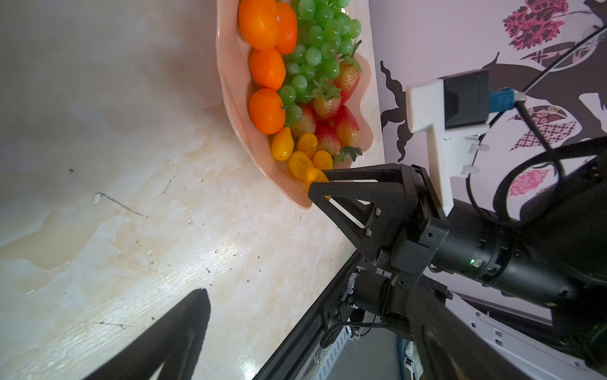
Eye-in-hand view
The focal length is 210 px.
[request] Which is further into the scene, the point at (311, 346) or the point at (263, 183)?
[reply] The more distant is the point at (311, 346).
[request] Tell me the distance from the viewpoint to the point at (475, 326).
[reply] About 29.1 cm.
[request] Which one's further back, the point at (276, 236) or the point at (98, 339)?
[reply] The point at (276, 236) is further away.
[request] Is the point at (141, 289) more distant from the camera than 10 cm? Write 1 for yes and 0 for no.
[reply] 1
